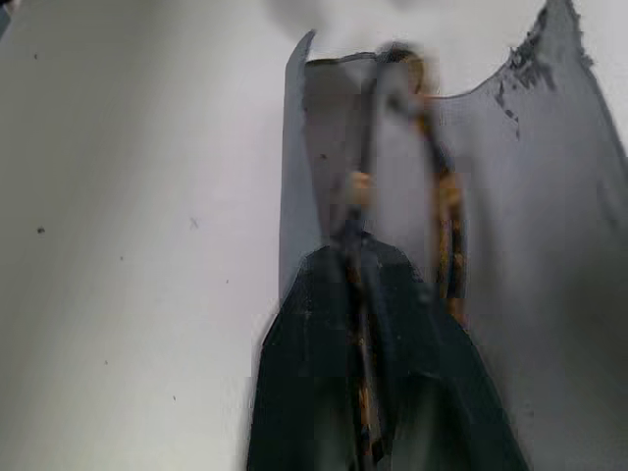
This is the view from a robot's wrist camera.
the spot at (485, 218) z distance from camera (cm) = 13.4
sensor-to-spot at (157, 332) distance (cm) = 13.6
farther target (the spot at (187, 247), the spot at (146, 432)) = spot at (187, 247)
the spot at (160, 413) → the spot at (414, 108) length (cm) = 14.1
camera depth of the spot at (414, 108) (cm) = 15.0
